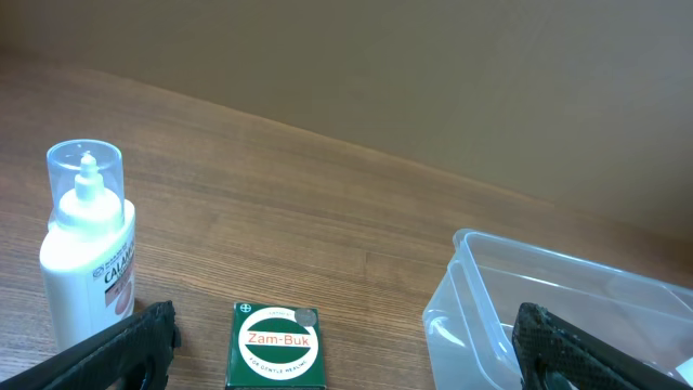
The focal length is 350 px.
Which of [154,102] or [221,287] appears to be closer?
[221,287]

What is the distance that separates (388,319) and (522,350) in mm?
244

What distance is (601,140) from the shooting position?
0.615m

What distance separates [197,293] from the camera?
28.4 centimetres

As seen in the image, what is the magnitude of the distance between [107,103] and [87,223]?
0.407 meters

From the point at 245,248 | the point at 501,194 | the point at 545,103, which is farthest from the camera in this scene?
the point at 501,194

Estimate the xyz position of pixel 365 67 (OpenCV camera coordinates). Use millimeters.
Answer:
(27, -201, 551)

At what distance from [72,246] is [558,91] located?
2.135 ft

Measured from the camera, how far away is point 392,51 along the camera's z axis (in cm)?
53.7

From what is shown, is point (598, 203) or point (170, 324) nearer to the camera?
point (170, 324)

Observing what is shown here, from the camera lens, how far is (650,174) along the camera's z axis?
654mm

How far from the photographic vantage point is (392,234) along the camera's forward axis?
43.7 centimetres

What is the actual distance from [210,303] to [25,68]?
1.582 feet

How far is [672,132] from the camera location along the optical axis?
1.985 feet

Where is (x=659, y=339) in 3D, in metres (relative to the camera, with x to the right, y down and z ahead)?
(0.303, 0.139, 0.338)

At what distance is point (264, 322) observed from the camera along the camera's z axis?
252mm

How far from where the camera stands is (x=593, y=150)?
2.054ft

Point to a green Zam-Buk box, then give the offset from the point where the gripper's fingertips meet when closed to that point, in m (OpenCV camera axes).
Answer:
[273, 346], offset (-0.050, 0.068, 0.143)

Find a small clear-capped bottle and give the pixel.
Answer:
(90,244)
